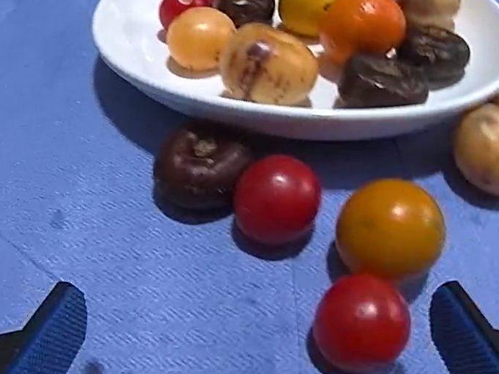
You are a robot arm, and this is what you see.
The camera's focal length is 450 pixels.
Query: If a robot told to pick up whichever of the orange fruit seen at (388,227) or the dark brown fruit seen at (199,163) is on the left grabbed the wrong one, which did it grab?
Result: the orange fruit
Query: To move the view from the dark brown fruit seen at (199,163) over to the orange fruit seen at (388,227), should the frame pan left or right?
Result: right
